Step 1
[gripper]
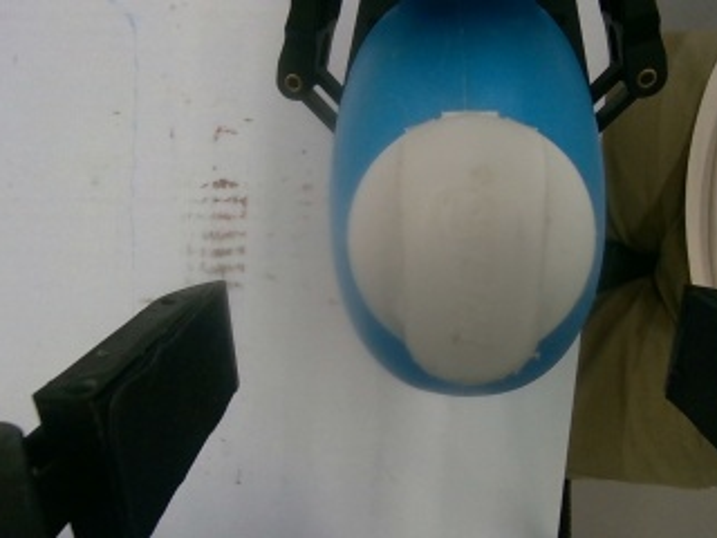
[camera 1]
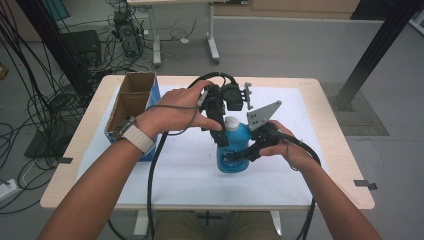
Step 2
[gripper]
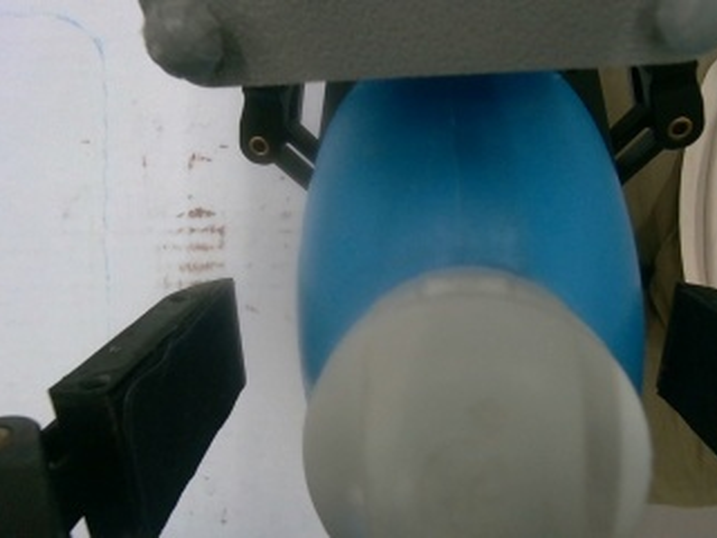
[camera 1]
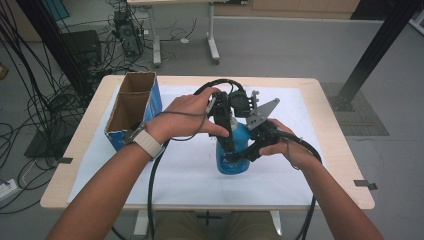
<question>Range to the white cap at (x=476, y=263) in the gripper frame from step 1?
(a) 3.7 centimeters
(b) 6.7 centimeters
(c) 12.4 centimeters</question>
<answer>b</answer>
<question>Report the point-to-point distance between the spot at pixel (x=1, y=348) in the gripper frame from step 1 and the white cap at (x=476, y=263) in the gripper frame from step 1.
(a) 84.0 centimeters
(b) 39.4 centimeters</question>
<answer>b</answer>
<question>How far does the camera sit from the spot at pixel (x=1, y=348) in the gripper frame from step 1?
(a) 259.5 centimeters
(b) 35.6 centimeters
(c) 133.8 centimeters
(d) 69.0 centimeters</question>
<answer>b</answer>
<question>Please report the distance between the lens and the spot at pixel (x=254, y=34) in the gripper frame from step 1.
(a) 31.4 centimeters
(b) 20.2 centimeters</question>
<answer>a</answer>
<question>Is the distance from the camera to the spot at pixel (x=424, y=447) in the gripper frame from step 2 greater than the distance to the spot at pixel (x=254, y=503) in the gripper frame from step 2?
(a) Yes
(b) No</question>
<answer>b</answer>
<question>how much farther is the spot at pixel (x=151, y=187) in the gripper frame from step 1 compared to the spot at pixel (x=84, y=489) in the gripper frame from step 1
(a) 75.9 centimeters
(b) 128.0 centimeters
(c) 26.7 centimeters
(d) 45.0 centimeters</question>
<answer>c</answer>
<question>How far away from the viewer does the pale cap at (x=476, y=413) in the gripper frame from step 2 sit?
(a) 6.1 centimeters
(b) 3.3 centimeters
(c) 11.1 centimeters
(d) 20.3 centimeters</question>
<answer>a</answer>
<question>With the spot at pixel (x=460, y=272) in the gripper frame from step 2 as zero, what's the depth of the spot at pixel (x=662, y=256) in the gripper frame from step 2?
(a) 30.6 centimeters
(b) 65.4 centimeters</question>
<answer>a</answer>
